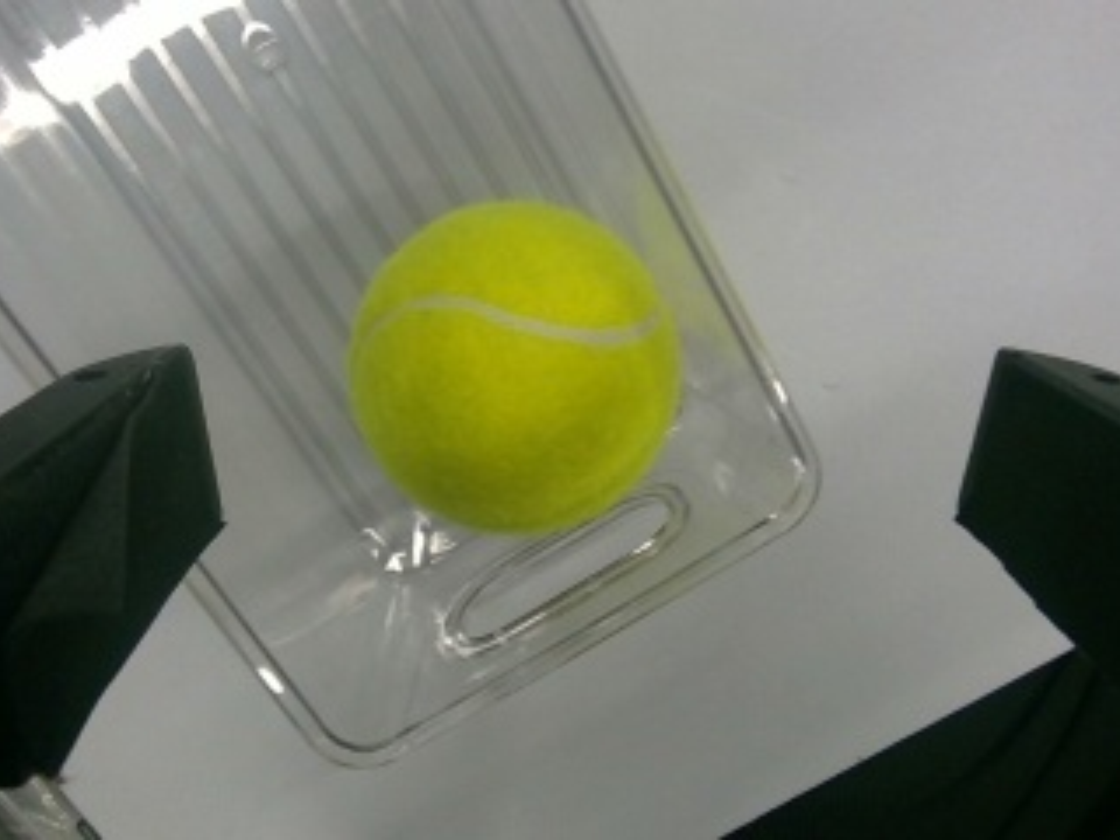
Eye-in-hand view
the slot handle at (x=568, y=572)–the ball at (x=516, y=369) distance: 9.7 centimeters
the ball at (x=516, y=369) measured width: 6.0 centimeters
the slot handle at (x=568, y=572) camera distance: 20.9 centimeters
